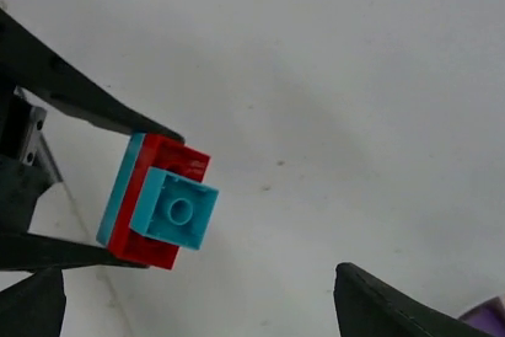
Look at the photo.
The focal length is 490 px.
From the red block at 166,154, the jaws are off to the right as seen in the photo.
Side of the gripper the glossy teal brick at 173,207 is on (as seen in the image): left
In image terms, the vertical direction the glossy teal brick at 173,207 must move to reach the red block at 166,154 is up.
